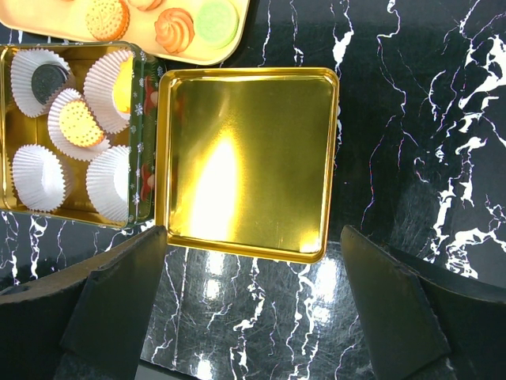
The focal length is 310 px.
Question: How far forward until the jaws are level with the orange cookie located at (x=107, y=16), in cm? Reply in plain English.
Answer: Moving straight along its axis, the tool tip reaches the level of the orange cookie located at (x=107, y=16) after 26.0 centimetres.

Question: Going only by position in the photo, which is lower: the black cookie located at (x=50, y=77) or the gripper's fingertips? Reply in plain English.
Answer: In the photo, the gripper's fingertips appear lower than the black cookie located at (x=50, y=77).

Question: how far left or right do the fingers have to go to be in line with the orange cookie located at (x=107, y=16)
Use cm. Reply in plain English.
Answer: Measured sideways from the fingers, the position of the orange cookie located at (x=107, y=16) is 14.9 centimetres to the left.

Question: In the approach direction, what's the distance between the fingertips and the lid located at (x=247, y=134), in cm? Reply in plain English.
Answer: Along the tool axis, the lid located at (x=247, y=134) sits beyond the tool tip by 15.6 centimetres.

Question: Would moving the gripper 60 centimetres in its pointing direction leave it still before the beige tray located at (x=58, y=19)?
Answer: No

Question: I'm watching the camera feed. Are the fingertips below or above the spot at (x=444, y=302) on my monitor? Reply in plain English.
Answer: The fingertips appear above the spot at (x=444, y=302) in the picture.

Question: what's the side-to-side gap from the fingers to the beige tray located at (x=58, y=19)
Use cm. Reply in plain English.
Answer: I need to move sideways to line up with the beige tray located at (x=58, y=19), and the move is 21.7 centimetres to the left.

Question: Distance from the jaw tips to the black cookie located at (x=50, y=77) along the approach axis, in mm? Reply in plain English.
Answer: Ignoring sideways offset, the black cookie located at (x=50, y=77) is ahead of the fingertips along the approach axis by 231 millimetres.

